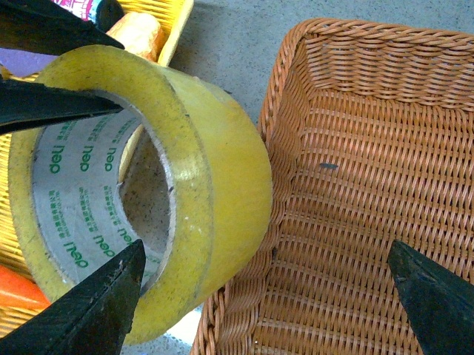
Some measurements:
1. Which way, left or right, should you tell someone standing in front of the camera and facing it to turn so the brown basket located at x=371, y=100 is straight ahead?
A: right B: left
B
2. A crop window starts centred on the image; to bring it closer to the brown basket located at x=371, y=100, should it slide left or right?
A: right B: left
A
